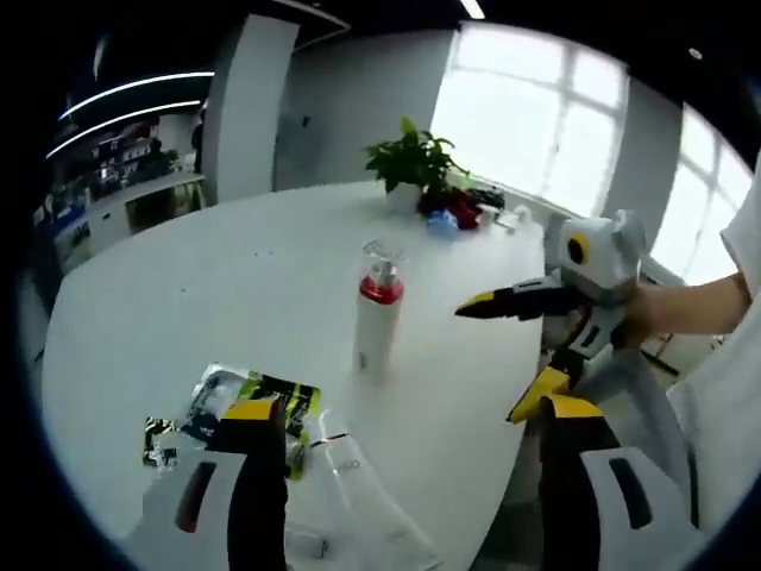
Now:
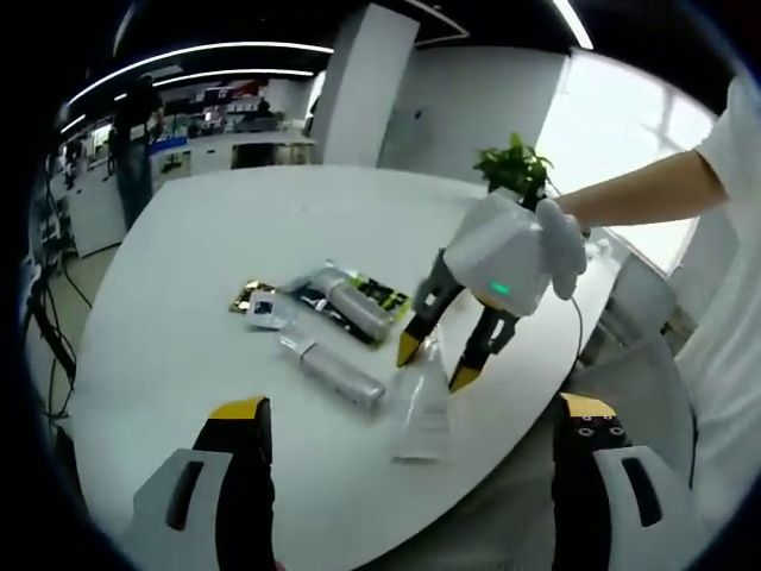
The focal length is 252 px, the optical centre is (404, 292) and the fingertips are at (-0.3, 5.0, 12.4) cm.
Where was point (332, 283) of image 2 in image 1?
[226, 397]
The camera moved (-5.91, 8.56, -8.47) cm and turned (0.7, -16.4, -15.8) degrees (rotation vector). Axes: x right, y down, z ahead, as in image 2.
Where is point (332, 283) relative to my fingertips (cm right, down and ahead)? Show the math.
In image 1: (226, 397)
Lens distortion: too large to triangulate
Estimated depth: about 31.0 cm
Right of the camera: about -9.2 cm
Down from the camera: about -1.2 cm
From the fingertips = (right, down, depth) - fingertips = (-9.2, -1.2, 31.0) - (-0.3, 5.0, 12.4) = (-8.9, -6.2, 18.6) cm
Is that point where the fingertips would close? no
